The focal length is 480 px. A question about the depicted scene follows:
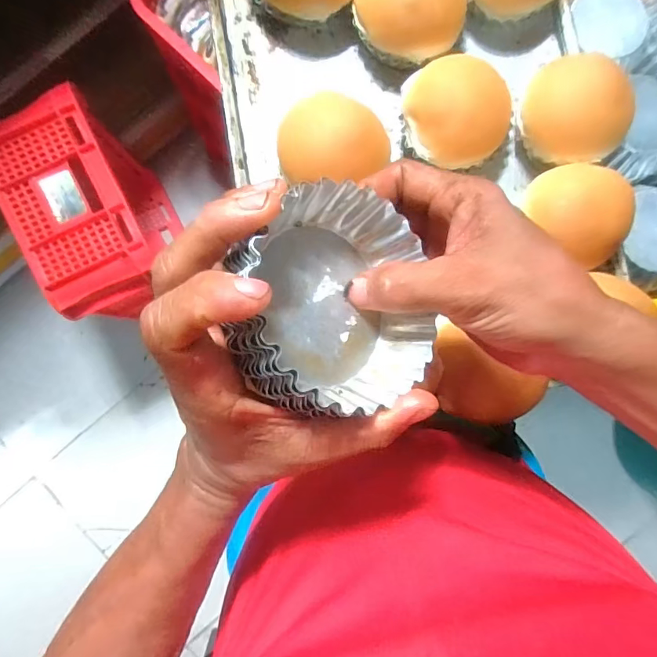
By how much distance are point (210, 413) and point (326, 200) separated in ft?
0.347

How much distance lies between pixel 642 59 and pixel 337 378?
0.525 m

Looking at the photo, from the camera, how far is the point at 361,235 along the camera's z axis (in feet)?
0.784

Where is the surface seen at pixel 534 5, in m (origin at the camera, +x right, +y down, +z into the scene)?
(0.184, -0.289, 0.429)

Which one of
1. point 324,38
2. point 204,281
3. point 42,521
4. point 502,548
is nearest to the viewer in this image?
point 204,281

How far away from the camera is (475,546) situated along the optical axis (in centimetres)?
24.6

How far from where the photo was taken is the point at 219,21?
41.9 centimetres

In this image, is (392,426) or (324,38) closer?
(392,426)

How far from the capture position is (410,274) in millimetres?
214

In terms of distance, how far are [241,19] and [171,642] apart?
18.98 inches

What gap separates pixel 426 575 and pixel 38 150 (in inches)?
34.11

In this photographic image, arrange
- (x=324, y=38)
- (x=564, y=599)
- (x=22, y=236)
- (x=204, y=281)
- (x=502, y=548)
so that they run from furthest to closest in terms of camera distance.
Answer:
(x=22, y=236), (x=324, y=38), (x=502, y=548), (x=564, y=599), (x=204, y=281)

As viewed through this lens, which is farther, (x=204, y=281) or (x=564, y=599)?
(x=564, y=599)

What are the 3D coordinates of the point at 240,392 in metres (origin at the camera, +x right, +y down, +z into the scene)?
(-0.037, 0.027, 0.204)

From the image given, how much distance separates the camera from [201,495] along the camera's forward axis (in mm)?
251

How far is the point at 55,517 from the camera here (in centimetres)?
127.3

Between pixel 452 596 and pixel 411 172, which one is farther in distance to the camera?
pixel 411 172

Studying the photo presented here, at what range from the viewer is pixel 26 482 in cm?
124.5

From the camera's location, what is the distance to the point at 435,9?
0.385 metres

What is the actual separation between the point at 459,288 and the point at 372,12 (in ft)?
1.028

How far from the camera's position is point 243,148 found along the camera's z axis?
1.361 feet

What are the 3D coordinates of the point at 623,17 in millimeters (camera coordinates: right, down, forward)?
(288, -303, 468)

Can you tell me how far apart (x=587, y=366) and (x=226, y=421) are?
16.6 cm
